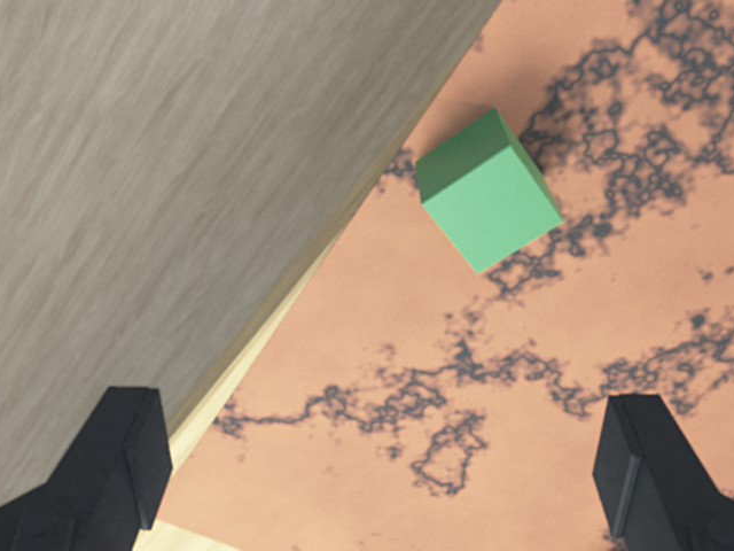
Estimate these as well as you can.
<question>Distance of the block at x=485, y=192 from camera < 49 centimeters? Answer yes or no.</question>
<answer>yes</answer>
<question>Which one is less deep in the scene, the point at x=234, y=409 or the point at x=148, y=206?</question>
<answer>the point at x=234, y=409</answer>
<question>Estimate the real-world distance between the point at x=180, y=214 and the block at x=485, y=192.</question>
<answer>about 98.7 centimeters</answer>
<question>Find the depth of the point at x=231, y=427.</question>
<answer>about 34.6 centimeters</answer>
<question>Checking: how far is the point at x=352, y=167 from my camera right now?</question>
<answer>about 112.4 centimeters</answer>
